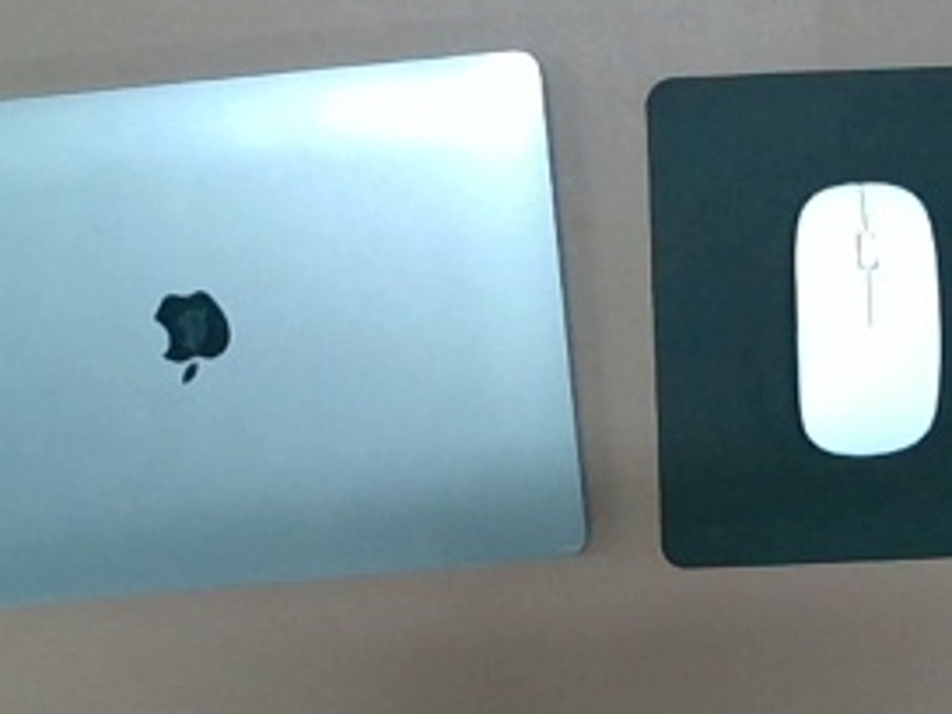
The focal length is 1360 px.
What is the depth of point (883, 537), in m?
0.58
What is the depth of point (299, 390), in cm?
56.3
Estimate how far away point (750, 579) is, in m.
0.59
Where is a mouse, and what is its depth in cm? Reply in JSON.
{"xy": [866, 250], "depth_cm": 56.3}
